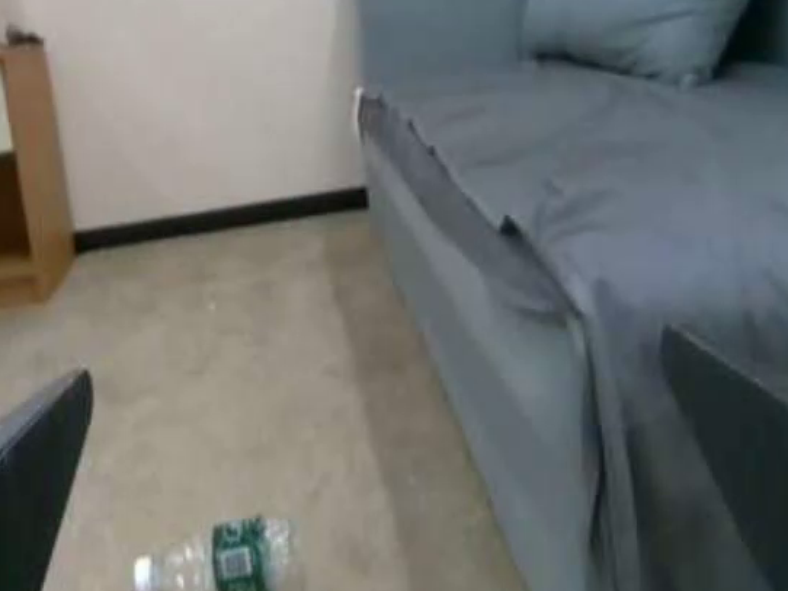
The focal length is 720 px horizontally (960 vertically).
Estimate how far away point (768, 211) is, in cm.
58.6
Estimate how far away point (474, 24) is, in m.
1.76
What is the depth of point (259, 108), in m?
1.96
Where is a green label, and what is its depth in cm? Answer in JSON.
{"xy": [237, 542], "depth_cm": 77.3}
